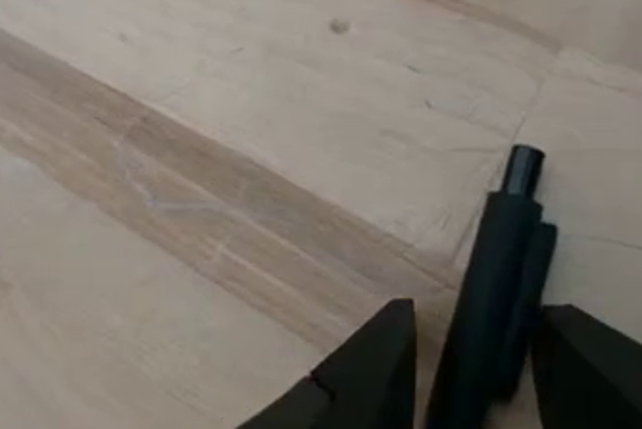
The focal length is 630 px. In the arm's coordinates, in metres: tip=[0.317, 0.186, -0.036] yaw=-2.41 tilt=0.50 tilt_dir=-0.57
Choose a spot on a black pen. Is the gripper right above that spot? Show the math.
Black pen: pixel (489, 293)
Spot straight below the gripper: (472, 321)
Error right in the image ~ 0.004 m
Error up in the image ~ 0.004 m
Image right, in the arm's axes = (cos(yaw), sin(yaw)) = (cos(-2.41), sin(-2.41)) = (-0.744, -0.668)
Image up, in the arm's axes = (-sin(yaw), cos(yaw)) = (0.668, -0.744)
Move = error right * image right + error up * image up = 0.004 * (-0.744, -0.668) + 0.004 * (0.668, -0.744) = (0.000, -0.006) m
New position = tip + move = (0.317, 0.186) + (0.000, -0.006) = (0.317, 0.180) m
Distance to move = sqrt(0.000**2 + (-0.006)**2) = 0.006 m
Lined up (within 0.02 m)? 0.006 < 0.02, so yes
